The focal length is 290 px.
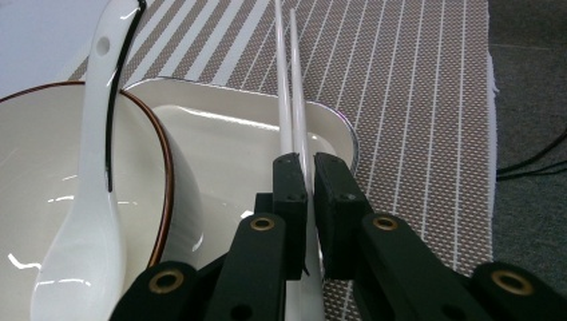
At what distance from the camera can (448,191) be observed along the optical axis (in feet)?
0.43

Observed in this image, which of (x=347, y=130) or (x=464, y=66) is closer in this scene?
(x=347, y=130)

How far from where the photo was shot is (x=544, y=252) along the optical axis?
2.274ft

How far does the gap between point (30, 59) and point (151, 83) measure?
164 millimetres

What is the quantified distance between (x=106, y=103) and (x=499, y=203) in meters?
0.93

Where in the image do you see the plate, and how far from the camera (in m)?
(234, 134), 0.168 m

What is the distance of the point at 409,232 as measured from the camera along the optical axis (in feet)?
0.22

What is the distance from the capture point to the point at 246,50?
207 mm

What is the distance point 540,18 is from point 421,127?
1346 millimetres

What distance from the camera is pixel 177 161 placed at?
0.09 metres

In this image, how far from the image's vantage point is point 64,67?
23.6 cm

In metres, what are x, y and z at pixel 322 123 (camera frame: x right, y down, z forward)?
(0.021, -0.019, 0.149)

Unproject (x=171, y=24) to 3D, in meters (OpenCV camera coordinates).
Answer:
(-0.092, -0.113, 0.240)

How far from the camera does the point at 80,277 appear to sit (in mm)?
113

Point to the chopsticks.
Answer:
(298, 87)

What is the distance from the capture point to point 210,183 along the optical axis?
0.508 feet

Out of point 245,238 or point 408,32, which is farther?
point 408,32

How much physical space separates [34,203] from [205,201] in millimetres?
70

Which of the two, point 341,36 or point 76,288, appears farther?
point 341,36
